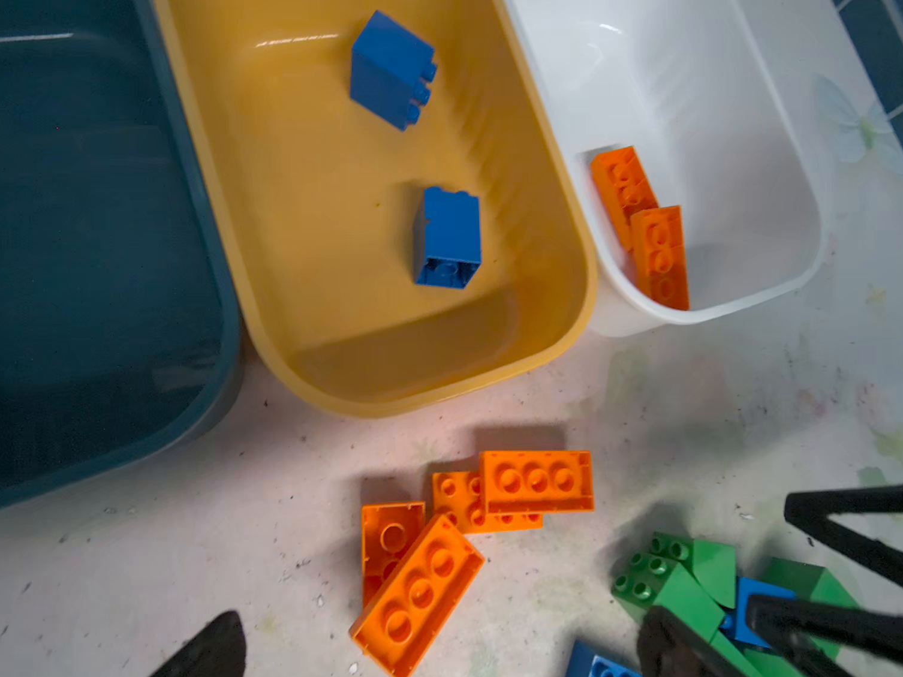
The photo shows the white container at (653,78), relative to the orange lego at (405,616), on the right.
Along the image's vertical axis, the white container at (653,78) is displaced from the orange lego at (405,616) in this direction: up.
To reach the white container at (653,78), the blue lego at (393,68) would have to move horizontally in the image, toward the right.
from the camera's view, the yellow container at (317,178) is, relative to the white container at (653,78), on the left.
Considering only the image's vertical axis, the way the orange lego at (405,616) lies from the blue lego at (393,68) is down.
Compared with the orange lego at (405,616), the white container at (653,78) is, in distance from the camera, farther.
